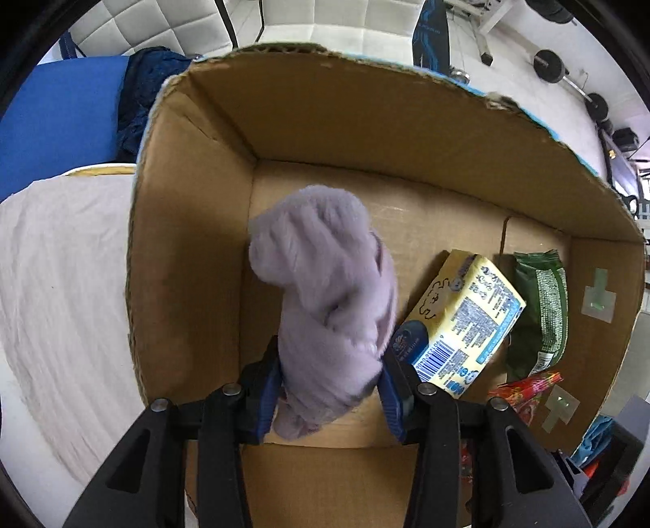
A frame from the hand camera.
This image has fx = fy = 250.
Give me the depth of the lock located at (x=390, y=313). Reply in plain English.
No lock in view, so I can't say.
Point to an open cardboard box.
(x=194, y=244)
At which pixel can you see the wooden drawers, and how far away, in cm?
I'd need a view that shows the wooden drawers, and this one doesn't.
